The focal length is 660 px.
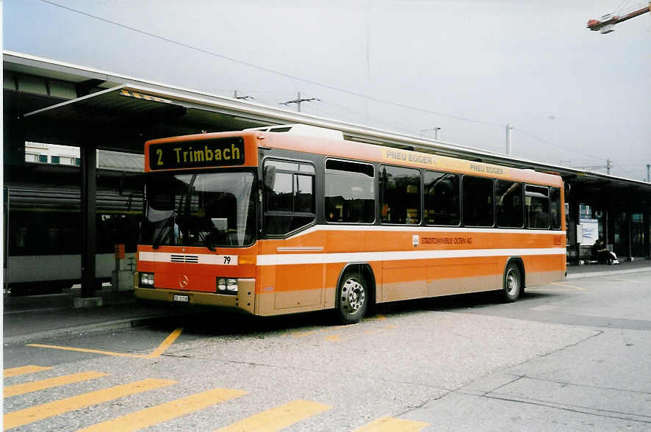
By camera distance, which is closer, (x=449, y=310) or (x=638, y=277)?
(x=449, y=310)

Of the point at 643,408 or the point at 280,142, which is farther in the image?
the point at 280,142

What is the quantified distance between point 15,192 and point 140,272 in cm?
804

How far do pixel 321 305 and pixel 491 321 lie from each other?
11.2 feet

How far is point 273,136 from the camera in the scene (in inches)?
401

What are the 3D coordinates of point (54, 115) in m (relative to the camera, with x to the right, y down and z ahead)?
(-5.21, -1.93, 12.73)

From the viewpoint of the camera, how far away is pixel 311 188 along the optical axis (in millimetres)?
10727

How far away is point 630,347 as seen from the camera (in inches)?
370

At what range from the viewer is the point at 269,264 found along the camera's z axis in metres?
9.93

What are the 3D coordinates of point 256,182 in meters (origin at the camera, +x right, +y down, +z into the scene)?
(-1.04, -0.50, 9.89)

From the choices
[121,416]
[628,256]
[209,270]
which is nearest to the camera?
[121,416]

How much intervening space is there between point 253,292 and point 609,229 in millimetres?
35242

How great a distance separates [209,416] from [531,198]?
13015 mm

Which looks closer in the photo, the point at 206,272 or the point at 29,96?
the point at 206,272

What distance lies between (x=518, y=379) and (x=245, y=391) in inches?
117

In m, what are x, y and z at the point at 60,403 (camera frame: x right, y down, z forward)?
(-2.41, 1.71, 6.02)

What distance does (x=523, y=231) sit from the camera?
16375mm

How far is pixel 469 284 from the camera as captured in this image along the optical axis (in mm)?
14602

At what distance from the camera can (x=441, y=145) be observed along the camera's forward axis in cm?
1811

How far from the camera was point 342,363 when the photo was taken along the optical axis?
26.5 ft

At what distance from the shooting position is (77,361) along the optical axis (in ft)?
26.8

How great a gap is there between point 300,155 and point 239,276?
2214mm

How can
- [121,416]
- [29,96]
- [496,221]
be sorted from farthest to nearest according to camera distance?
[496,221] > [29,96] > [121,416]
